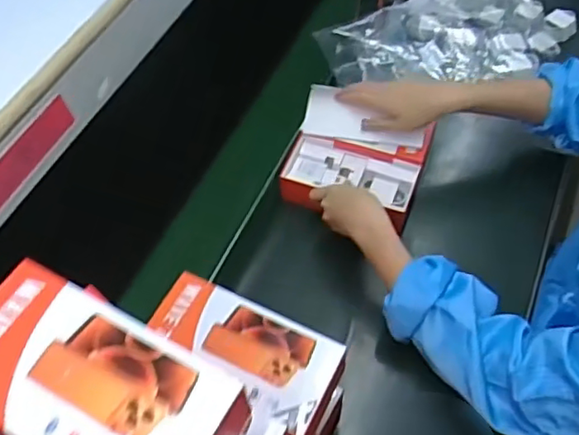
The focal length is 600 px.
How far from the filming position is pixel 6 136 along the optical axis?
1.382 feet

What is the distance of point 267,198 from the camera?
0.881m

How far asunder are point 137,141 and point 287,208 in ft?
0.732

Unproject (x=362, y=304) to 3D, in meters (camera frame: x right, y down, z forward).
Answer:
(0.094, 0.112, 0.769)

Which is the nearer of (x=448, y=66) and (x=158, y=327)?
(x=158, y=327)

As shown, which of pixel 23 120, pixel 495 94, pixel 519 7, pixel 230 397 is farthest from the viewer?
pixel 519 7

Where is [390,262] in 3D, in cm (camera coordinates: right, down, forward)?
(11.7, 5.2, 69.0)

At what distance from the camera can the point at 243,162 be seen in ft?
3.070

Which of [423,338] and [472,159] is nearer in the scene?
[423,338]

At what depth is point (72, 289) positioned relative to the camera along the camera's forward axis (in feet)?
1.329

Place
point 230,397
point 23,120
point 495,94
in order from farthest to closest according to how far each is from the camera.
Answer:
point 495,94 → point 23,120 → point 230,397

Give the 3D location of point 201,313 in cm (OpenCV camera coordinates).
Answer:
(-8.4, 9.2, 57.8)

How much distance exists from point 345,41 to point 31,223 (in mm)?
593

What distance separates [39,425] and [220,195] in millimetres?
561

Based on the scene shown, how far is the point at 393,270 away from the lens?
2.246 feet

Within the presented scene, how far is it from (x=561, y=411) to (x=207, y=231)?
0.500 m

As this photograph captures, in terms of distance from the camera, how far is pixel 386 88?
83.4 centimetres

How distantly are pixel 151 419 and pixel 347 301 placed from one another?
17.73 inches

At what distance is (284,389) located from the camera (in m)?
0.534

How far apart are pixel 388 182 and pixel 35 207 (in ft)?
1.503

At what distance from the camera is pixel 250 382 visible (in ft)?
1.762

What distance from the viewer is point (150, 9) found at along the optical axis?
1.701ft

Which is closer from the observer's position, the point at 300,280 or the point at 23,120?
the point at 23,120
